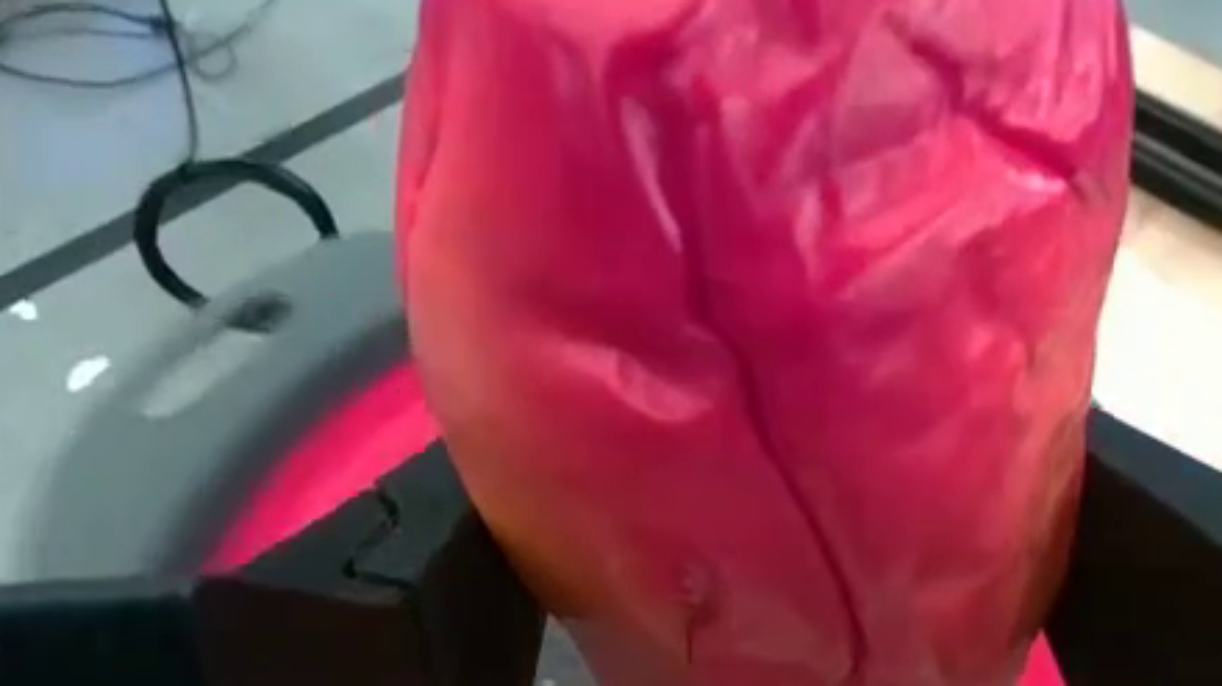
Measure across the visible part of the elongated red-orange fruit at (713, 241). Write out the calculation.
Actual span ≈ 5.8 cm
Edges: (398, 241), (1117, 241)
Apparent span = 1117 - 398 = 719 px
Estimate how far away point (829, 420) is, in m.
0.064
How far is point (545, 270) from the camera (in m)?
0.065
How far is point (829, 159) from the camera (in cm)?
6.2
